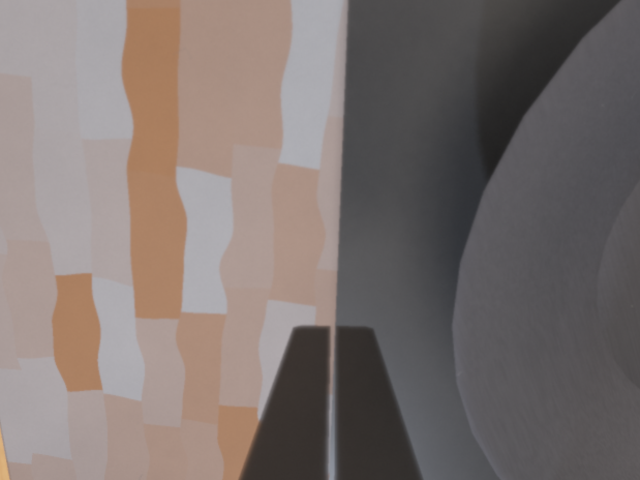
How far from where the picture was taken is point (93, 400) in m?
0.159

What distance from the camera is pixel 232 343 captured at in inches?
5.86

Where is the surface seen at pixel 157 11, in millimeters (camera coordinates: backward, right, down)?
(-115, -34, -47)

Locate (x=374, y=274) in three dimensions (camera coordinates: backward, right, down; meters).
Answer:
(-0.138, 0.014, 0.009)

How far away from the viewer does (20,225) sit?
0.448 feet

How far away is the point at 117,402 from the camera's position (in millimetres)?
159

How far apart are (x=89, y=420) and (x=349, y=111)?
117 millimetres

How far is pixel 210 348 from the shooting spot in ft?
0.491

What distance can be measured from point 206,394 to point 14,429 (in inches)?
2.38

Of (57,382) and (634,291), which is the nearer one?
(634,291)

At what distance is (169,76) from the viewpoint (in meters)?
0.120

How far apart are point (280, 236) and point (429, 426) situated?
71mm

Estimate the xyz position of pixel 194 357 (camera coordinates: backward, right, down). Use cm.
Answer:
(-15.1, -3.4, 3.2)

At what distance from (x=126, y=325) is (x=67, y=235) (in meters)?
0.028

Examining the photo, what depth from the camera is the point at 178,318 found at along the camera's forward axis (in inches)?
5.75

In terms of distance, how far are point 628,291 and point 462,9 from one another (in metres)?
0.076

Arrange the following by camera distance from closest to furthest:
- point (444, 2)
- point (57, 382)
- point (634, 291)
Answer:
point (444, 2) → point (634, 291) → point (57, 382)

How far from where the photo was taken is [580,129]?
0.104 meters

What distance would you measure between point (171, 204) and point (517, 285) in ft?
0.266

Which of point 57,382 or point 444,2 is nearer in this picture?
point 444,2

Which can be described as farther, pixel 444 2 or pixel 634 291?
pixel 634 291

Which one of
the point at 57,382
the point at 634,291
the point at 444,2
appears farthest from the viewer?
the point at 57,382

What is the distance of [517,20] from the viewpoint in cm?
11.2
